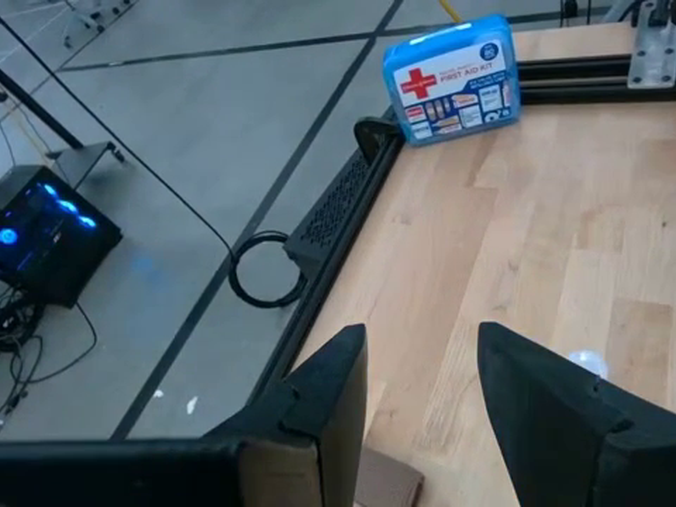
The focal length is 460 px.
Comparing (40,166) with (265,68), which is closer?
(40,166)

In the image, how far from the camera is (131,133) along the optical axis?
127.83 inches

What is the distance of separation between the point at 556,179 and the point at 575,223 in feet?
0.228

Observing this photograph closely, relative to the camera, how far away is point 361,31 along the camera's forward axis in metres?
2.870

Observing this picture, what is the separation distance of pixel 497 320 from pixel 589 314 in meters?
0.085

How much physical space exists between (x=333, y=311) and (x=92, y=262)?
2.261 meters

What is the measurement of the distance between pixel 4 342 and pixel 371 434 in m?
2.505

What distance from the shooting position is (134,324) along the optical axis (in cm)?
204.7

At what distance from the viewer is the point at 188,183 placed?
2.581 metres

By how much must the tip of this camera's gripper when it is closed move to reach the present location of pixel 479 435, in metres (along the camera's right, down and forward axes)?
(0.104, 0.140, 0.280)

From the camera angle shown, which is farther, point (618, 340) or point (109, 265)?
point (109, 265)

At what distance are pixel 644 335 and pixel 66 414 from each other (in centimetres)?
209.0

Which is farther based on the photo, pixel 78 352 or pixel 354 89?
pixel 354 89

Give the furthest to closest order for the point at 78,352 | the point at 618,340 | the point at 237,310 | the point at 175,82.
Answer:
the point at 175,82, the point at 78,352, the point at 237,310, the point at 618,340

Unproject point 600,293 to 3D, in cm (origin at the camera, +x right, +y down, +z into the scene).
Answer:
(25.3, 3.9, 41.6)

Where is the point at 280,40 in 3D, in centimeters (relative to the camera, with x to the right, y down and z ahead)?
(-39.2, -149.6, 324.7)

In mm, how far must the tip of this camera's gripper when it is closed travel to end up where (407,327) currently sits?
382

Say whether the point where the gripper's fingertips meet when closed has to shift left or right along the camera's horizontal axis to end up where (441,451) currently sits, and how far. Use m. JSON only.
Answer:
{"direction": "right", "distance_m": 0.071}

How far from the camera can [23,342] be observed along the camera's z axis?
229.3 cm

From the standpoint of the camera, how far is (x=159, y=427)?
1.655m

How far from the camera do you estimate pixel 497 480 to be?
0.362 meters

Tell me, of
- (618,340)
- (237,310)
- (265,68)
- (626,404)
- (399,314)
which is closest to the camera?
(626,404)

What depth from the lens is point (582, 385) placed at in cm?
6.8

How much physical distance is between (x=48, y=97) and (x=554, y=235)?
4.737 m

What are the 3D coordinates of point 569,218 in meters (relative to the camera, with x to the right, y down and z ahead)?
(0.254, -0.038, 0.477)

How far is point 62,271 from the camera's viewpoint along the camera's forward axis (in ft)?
7.603

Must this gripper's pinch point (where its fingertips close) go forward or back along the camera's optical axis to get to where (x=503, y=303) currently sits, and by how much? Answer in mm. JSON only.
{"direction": "forward", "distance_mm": 345}
